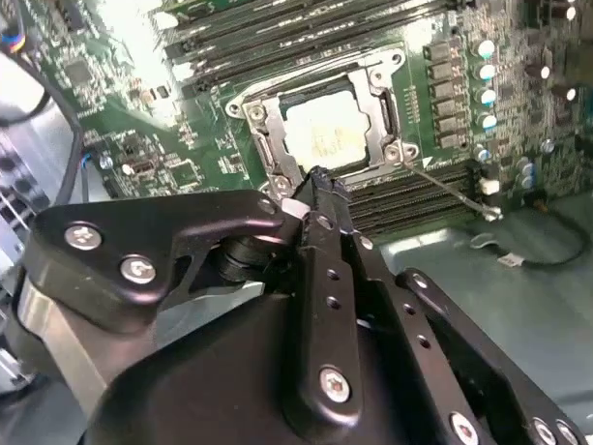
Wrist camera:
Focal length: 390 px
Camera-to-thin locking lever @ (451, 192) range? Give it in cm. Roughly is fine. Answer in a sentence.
The thin locking lever @ (451, 192) appears at a camera distance of 25 cm.
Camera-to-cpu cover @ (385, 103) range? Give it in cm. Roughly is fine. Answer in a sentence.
The cpu cover @ (385, 103) appears at a camera distance of 22 cm.
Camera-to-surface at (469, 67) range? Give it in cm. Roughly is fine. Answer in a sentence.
The surface at (469, 67) appears at a camera distance of 21 cm.
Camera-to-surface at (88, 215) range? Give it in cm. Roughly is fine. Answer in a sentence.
The surface at (88, 215) appears at a camera distance of 7 cm.
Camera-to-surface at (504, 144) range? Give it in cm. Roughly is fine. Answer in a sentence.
The surface at (504, 144) appears at a camera distance of 24 cm.
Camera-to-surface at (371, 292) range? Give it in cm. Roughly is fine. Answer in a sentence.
The surface at (371, 292) appears at a camera distance of 10 cm.
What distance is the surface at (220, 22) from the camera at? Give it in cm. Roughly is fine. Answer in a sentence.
The camera sees the surface at (220, 22) at a depth of 19 cm.
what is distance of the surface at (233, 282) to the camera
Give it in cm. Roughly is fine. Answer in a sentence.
The estimated depth of the surface at (233, 282) from the camera is 11 cm.
